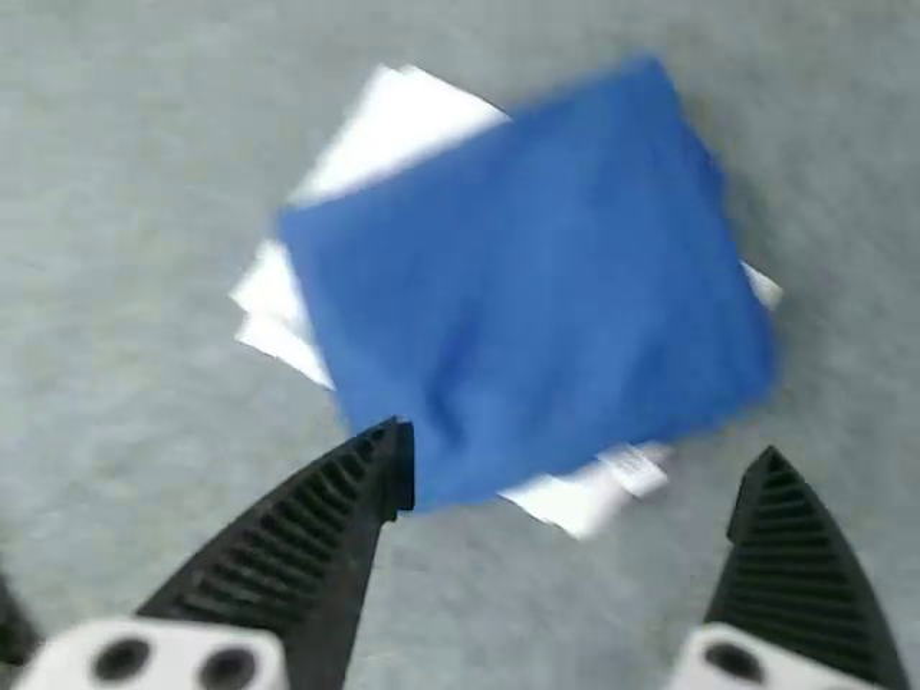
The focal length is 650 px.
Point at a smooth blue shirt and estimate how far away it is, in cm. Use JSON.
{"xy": [532, 275], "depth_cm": 25.4}
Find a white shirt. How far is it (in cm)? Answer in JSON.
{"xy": [361, 121], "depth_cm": 28.9}
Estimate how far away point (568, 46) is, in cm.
28.0
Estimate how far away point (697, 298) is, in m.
0.245
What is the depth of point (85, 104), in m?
0.314
